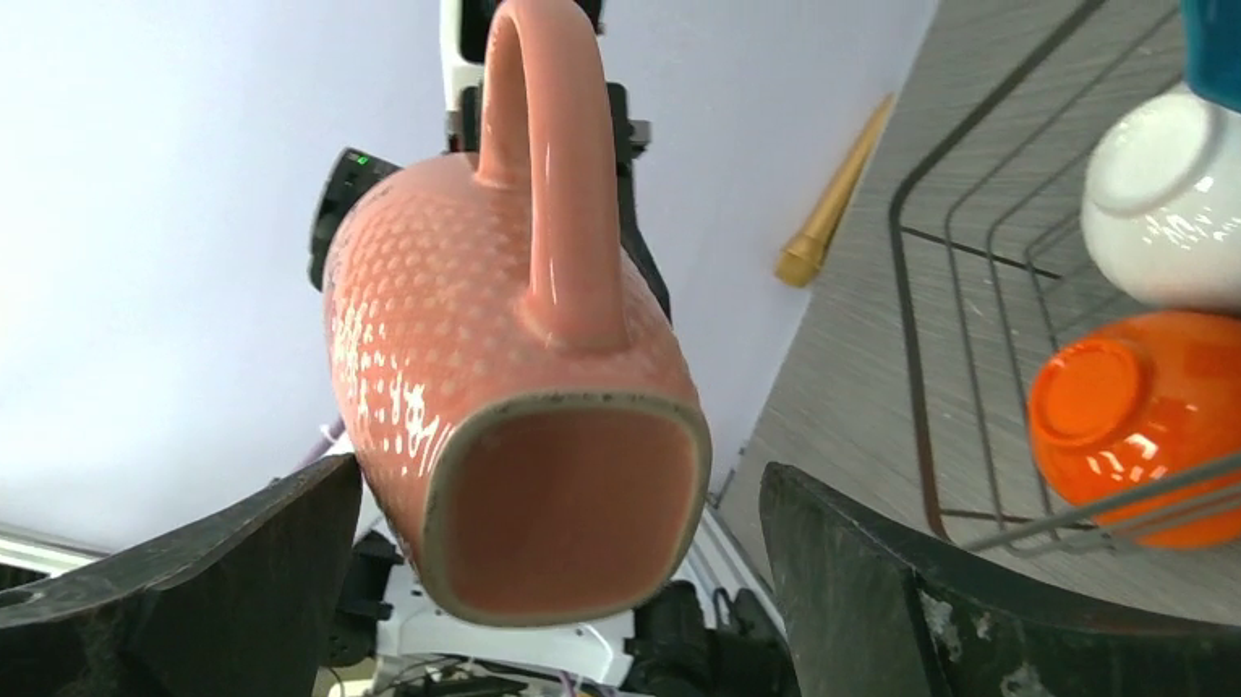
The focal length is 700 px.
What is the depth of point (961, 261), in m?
0.54
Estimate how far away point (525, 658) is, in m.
0.55
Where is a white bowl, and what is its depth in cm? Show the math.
Location: (1168, 174)
Edge pixels: (1166, 94), (1166, 307)
Span in the image = 307 − 94 = 213 px
Real span ≈ 9.5 cm
Depth = focal length × real span / span in the image = 700 × 9.5 / 213 = 31.2 cm
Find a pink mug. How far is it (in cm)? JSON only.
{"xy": [520, 397], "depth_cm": 10.4}
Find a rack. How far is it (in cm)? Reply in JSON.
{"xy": [1031, 299], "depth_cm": 46.4}
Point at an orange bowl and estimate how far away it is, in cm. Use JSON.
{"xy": [1139, 412], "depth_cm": 29.0}
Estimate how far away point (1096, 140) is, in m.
0.45
